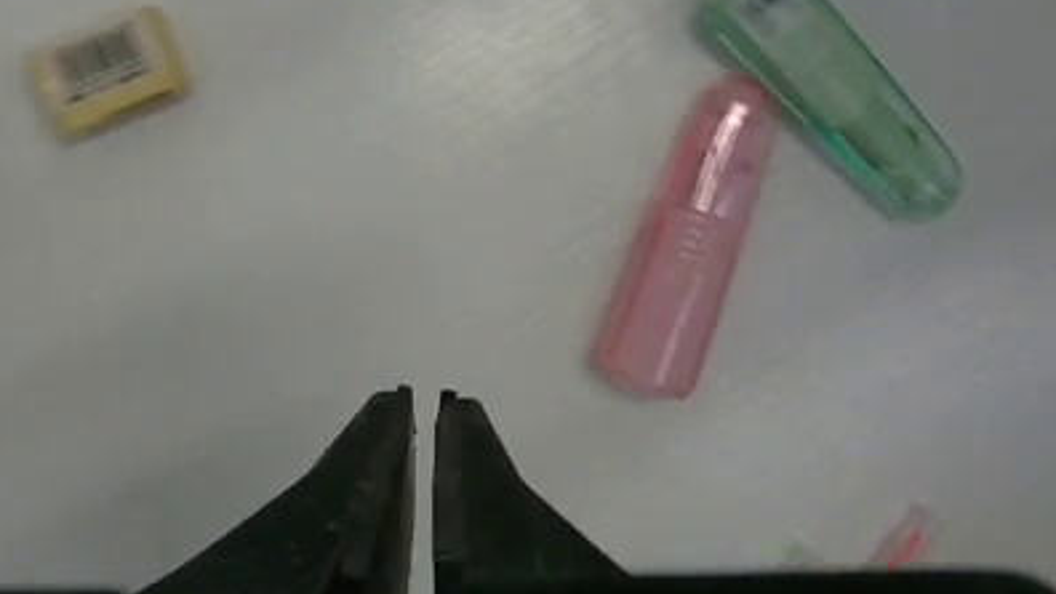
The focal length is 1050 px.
**Pushing the green marker near [766, 17] from its right side in the image, would it travel toward the middle or the edge of the photo?**
the middle

**To centre the green marker near [766, 17] in the next shot, should the wrist yaw left or right?**
right

